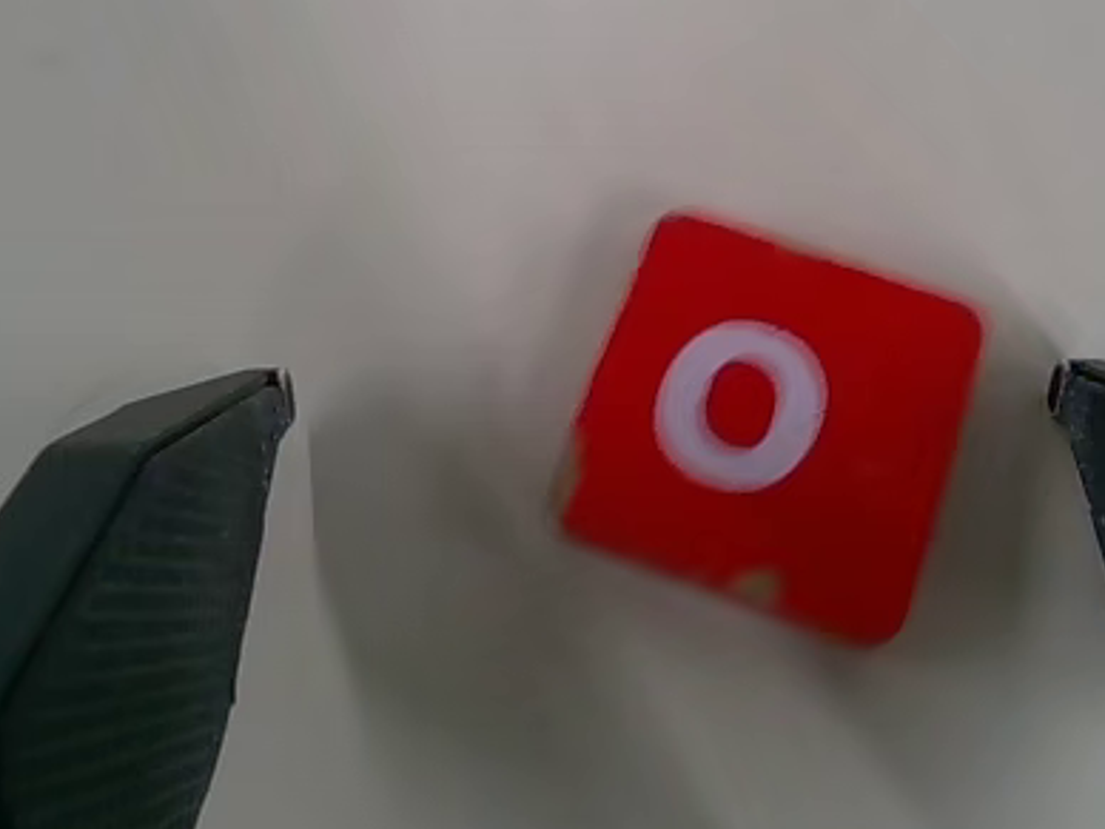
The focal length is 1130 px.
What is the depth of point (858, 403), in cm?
9.7
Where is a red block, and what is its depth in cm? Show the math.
Location: (767, 425)
Edge pixels: (596, 368), (945, 484)
Span in pixels = sqrt((945 - 596)^2 + (484 - 368)^2) = 368 px
Physical span ≈ 3.2 cm
Depth = focal length * physical span / span in pixels = 1130 * 3.2 / 368 = 9.8 cm
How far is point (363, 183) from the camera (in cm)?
11.3
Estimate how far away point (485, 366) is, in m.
0.11
